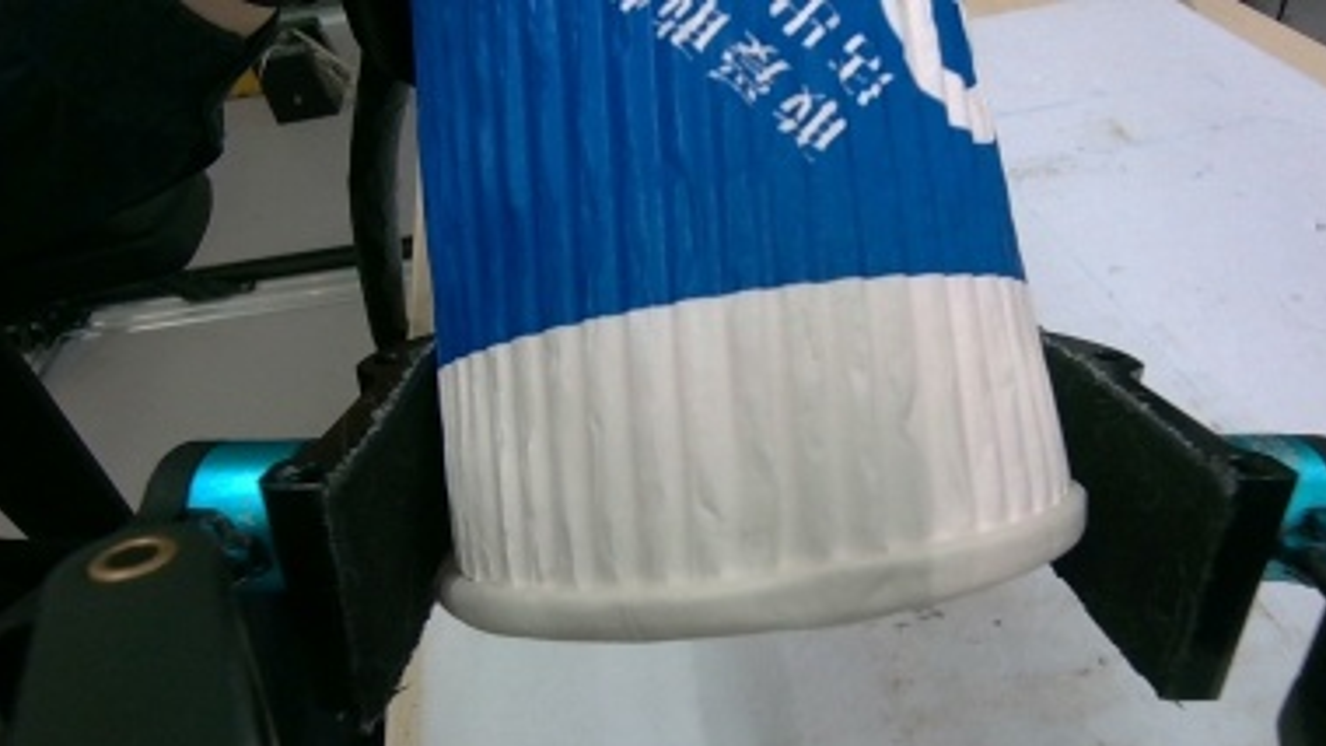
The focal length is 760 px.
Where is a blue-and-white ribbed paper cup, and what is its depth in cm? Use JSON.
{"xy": [757, 450], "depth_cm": 7.1}
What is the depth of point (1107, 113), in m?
0.434
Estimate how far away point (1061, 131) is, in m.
0.425
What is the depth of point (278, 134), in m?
2.069
